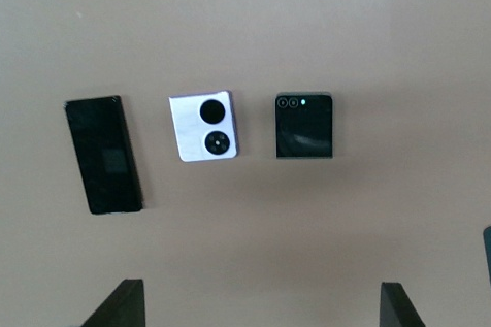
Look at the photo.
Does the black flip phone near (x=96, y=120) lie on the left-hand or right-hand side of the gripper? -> left
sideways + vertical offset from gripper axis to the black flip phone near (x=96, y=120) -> 23.4 cm to the left / 5.7 cm up
